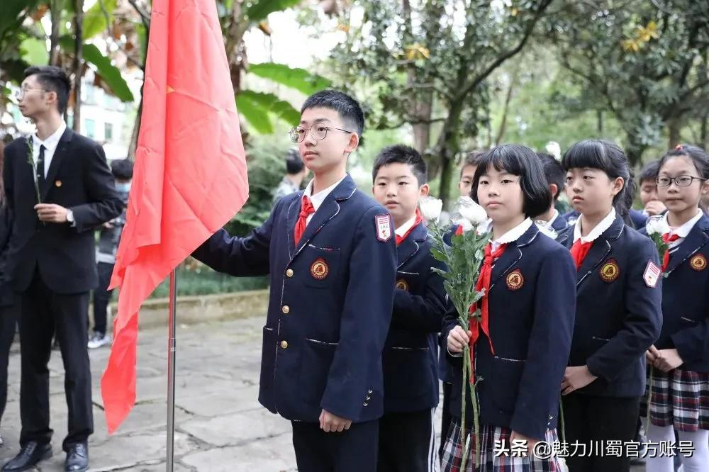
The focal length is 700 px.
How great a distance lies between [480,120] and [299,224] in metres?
5.84

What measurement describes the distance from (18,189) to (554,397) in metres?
2.87

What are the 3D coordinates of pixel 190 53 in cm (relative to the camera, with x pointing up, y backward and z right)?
(67, -258, -60)

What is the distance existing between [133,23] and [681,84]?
6.18 meters

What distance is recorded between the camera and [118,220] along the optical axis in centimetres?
661

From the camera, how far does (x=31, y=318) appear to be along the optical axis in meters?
3.62

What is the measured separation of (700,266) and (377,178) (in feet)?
5.28

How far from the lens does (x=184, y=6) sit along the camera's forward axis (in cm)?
259

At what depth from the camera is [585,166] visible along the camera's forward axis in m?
2.86

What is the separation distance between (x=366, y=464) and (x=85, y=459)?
188 centimetres

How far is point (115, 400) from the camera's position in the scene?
2.54 metres

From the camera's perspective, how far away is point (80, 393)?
3.56 m

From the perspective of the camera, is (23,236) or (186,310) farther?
(186,310)

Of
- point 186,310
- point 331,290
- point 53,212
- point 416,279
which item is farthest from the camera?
point 186,310

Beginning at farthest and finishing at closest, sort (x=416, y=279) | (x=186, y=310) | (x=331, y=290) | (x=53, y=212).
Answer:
1. (x=186, y=310)
2. (x=53, y=212)
3. (x=416, y=279)
4. (x=331, y=290)

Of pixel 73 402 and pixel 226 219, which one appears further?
pixel 73 402

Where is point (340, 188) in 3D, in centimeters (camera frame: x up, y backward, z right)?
(16, -245, -5)

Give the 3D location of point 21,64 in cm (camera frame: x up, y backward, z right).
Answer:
(168, -686, -325)

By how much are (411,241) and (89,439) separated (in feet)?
7.78

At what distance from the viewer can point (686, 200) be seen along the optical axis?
3.39 m

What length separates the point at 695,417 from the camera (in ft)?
10.9

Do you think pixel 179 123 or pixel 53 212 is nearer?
pixel 179 123

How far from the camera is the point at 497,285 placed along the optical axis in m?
2.48
